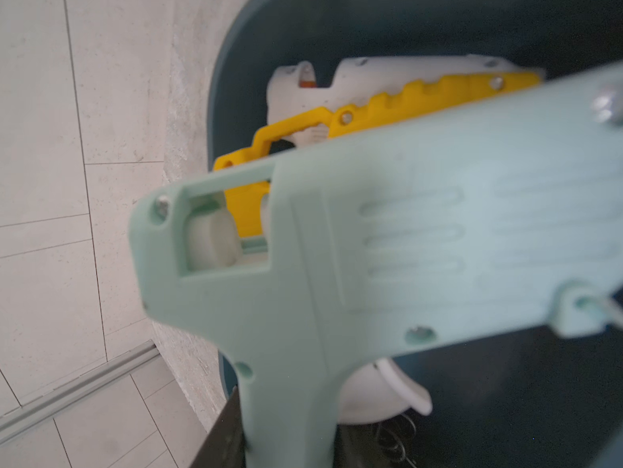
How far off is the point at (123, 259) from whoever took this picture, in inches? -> 15.8
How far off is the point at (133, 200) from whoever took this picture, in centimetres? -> 34.6
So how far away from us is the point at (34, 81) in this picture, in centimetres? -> 21.4
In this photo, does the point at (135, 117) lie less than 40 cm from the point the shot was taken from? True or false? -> true
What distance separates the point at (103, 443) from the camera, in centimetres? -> 39.9
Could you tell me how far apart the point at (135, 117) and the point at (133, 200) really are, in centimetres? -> 11.1
